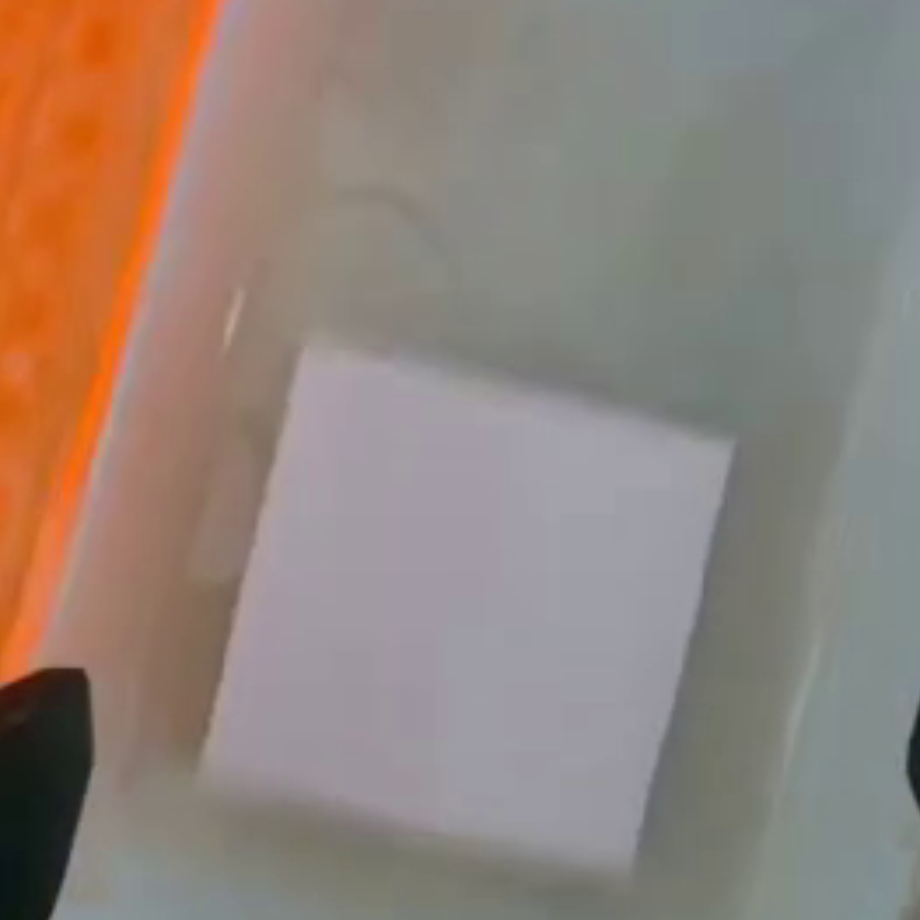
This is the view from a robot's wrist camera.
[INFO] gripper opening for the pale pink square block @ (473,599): 7.8 cm
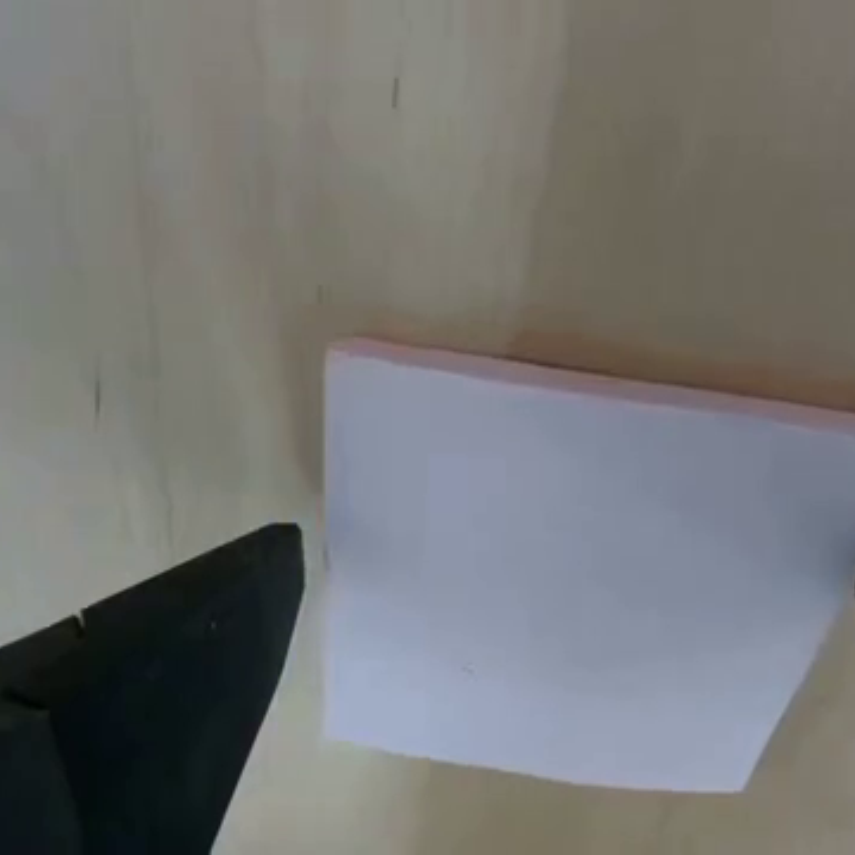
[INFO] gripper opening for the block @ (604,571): 7.8 cm
